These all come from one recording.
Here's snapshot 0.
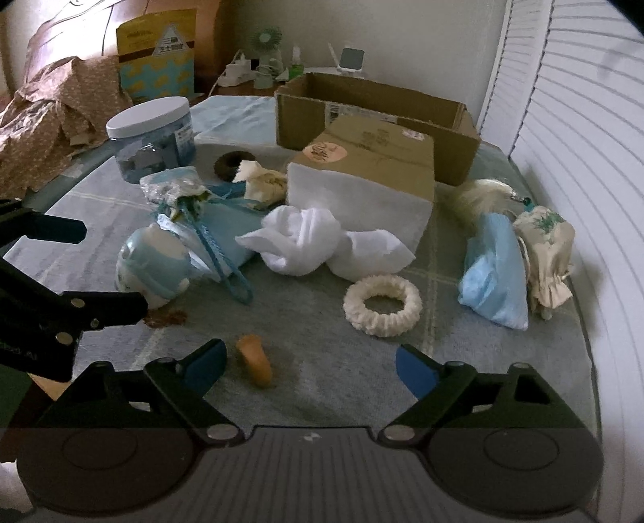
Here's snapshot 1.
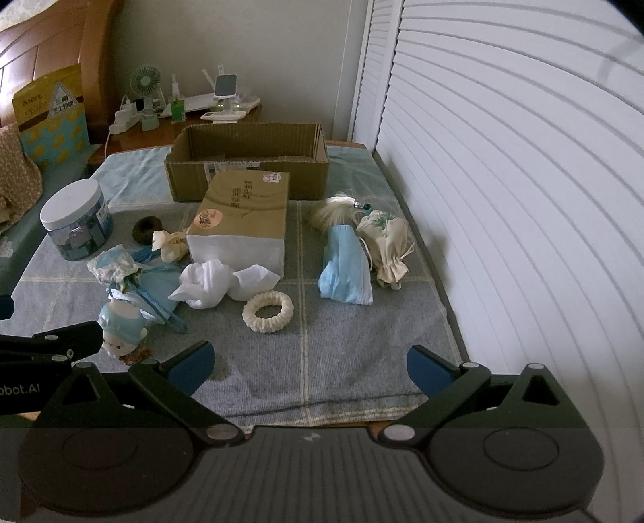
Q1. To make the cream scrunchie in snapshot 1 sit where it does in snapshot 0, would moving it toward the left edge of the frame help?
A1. no

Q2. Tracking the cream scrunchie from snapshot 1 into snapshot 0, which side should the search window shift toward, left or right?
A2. right

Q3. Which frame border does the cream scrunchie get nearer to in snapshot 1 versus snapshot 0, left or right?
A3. left

